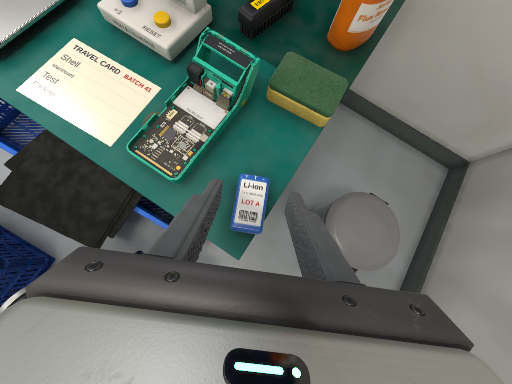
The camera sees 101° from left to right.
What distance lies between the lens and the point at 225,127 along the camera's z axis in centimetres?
28.8

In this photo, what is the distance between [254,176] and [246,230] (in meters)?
0.065

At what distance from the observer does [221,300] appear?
0.063 meters

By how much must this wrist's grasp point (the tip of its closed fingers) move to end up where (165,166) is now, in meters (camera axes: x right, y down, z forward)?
(-0.108, -0.036, 0.050)

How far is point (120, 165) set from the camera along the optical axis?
266 mm

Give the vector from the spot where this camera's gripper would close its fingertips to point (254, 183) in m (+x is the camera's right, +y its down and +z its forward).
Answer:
(0.000, -0.015, 0.048)

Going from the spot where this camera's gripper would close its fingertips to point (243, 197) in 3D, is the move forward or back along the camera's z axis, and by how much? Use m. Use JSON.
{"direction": "forward", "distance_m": 0.042}

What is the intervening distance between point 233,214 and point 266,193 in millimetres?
46

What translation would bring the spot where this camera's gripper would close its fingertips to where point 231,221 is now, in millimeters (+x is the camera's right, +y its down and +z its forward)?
(-27, 29, 37)

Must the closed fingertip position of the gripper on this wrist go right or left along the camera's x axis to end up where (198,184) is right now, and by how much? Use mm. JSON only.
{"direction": "left", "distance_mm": 71}

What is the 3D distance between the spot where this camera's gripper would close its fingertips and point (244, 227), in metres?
0.051

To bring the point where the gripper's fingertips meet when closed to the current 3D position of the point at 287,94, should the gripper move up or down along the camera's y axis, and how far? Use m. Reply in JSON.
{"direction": "up", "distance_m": 0.131}

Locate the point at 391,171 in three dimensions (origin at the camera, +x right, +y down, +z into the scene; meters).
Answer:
(0.727, -0.110, 1.144)

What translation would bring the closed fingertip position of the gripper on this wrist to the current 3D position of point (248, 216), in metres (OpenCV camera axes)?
(-0.007, 0.023, 0.037)

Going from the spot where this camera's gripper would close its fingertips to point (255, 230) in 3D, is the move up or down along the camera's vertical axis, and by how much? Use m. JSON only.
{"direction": "down", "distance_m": 0.039}

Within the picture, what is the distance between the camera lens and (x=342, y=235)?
2.129ft

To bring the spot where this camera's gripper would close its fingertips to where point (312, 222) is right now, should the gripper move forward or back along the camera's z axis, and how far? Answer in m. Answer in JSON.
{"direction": "back", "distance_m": 0.062}

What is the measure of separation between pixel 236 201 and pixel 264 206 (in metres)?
0.033

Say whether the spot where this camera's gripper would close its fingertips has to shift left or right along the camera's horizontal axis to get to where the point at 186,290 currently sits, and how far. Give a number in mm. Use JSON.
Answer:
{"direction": "left", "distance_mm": 19}

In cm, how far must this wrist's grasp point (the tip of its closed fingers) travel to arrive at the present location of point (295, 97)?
15.3
